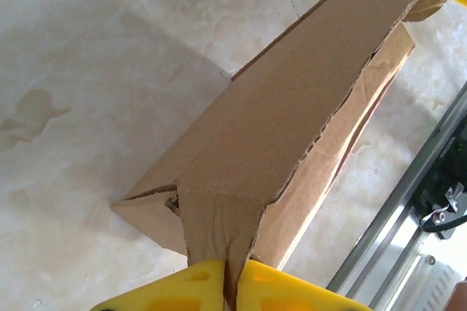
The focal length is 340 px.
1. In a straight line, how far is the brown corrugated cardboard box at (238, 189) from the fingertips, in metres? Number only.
0.029
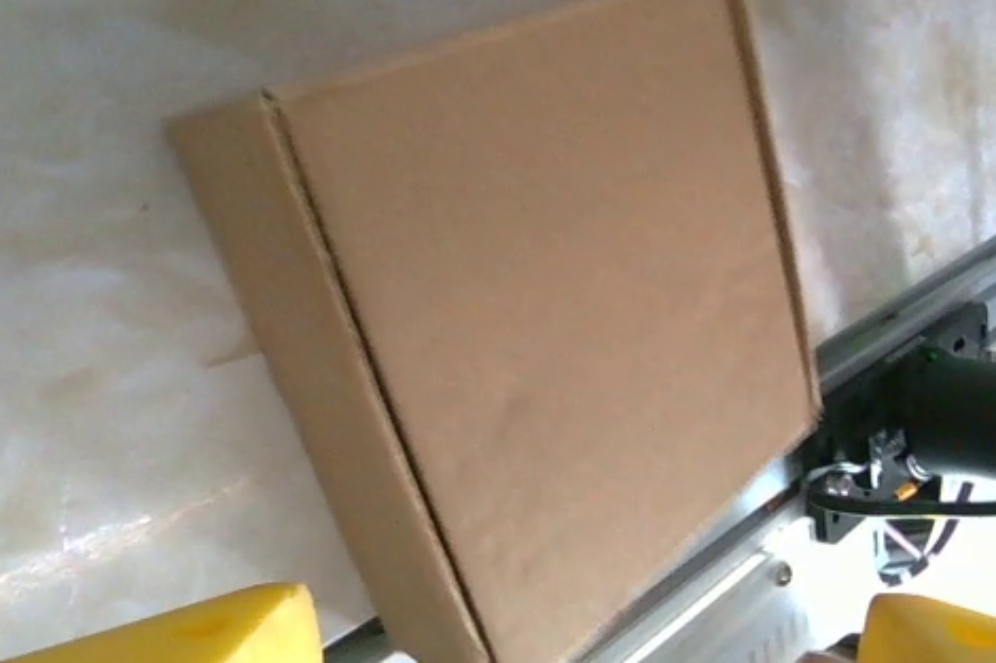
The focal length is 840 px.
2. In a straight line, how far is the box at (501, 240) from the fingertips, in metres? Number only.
0.111
